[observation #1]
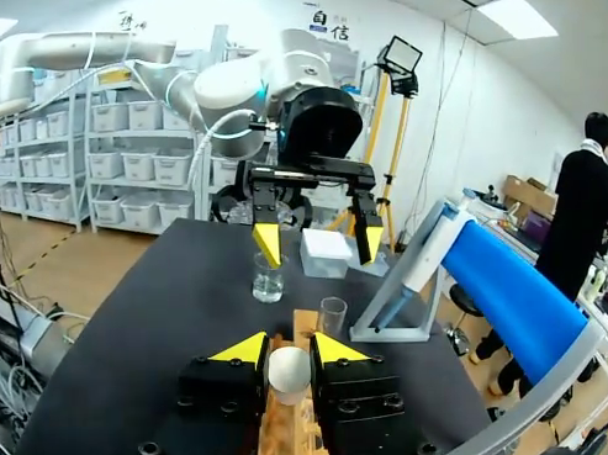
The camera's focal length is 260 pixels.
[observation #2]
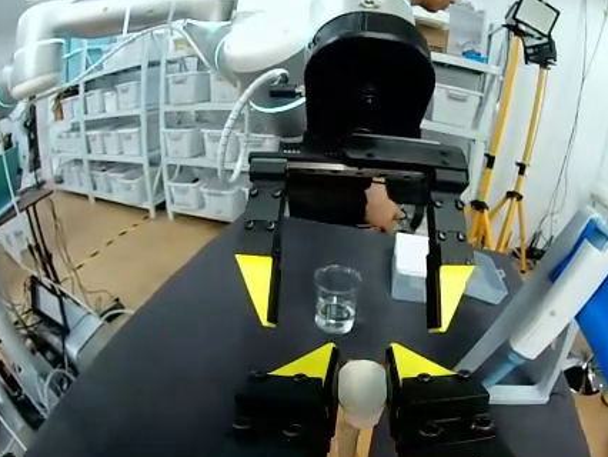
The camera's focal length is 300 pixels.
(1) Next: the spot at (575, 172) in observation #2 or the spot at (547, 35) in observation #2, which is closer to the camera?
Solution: the spot at (547, 35) in observation #2
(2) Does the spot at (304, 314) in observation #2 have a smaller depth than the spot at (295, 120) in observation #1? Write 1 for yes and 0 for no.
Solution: 0
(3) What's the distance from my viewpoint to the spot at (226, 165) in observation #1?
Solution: 1.79 m
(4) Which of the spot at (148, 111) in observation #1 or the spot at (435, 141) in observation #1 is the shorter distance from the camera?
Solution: the spot at (148, 111) in observation #1
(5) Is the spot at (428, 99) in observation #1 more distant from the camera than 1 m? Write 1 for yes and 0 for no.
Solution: 1
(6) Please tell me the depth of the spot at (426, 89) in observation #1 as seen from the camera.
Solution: 2.10 m
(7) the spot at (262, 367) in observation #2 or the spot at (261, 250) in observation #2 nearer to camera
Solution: the spot at (261, 250) in observation #2
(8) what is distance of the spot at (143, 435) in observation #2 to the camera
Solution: 0.25 m
